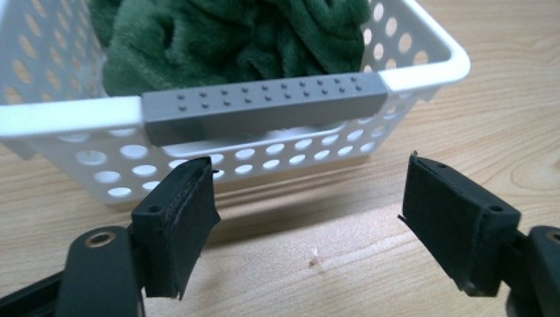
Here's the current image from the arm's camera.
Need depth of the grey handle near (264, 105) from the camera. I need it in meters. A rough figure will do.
The depth is 0.09 meters.
